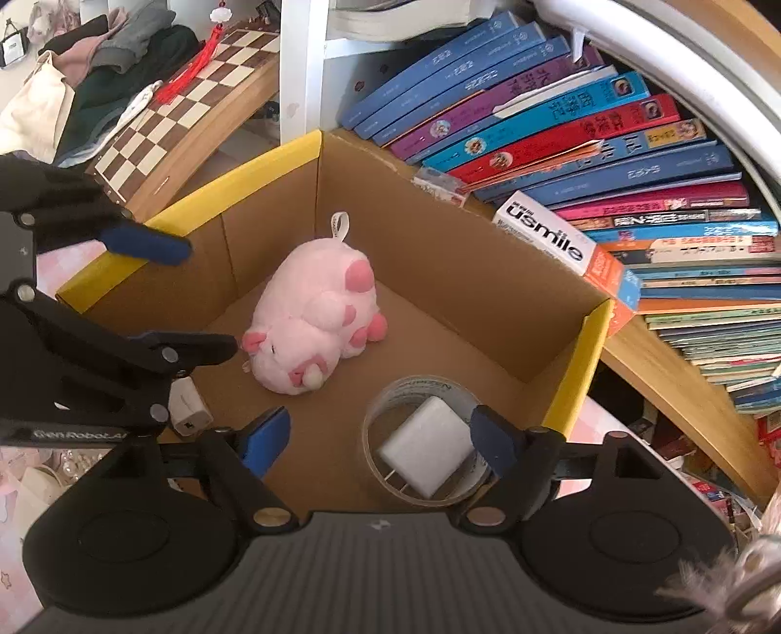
how wide would u say the pink plush toy is
9.5 cm
What distance separates the pink plush toy from the camera?
21.9 cm
